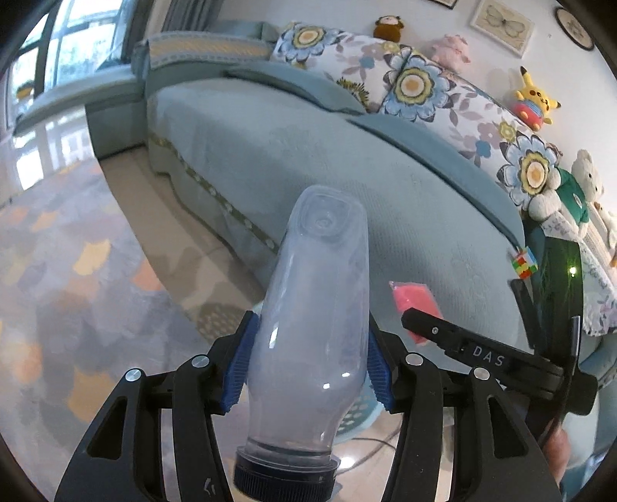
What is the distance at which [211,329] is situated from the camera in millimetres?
571

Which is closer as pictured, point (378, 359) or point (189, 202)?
point (378, 359)

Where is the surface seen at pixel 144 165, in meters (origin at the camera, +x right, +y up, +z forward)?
(-0.803, 0.442, 0.888)

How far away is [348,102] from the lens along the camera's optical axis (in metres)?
0.740

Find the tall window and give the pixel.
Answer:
(77, 34)

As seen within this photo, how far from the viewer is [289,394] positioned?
0.078 meters

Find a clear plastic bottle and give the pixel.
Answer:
[312,309]

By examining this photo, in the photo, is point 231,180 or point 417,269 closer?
point 417,269

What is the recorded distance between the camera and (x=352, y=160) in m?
0.475

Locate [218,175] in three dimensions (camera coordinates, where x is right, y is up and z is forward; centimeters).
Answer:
(-23.7, 21.2, 56.9)

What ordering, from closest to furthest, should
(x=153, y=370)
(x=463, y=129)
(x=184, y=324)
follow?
(x=153, y=370) < (x=184, y=324) < (x=463, y=129)

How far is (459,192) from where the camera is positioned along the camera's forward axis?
56.7cm

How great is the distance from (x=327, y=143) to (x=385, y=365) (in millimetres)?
518

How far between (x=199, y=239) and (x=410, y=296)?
28.10 inches

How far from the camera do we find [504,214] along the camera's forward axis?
0.519m

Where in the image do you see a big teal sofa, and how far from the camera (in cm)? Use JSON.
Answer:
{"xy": [347, 162], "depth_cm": 46.3}

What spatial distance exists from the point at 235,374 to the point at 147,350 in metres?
0.135

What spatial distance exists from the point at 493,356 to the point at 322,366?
10.4cm

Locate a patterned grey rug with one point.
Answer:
(65, 278)

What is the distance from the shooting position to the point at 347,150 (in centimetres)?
49.7

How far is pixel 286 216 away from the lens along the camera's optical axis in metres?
0.483
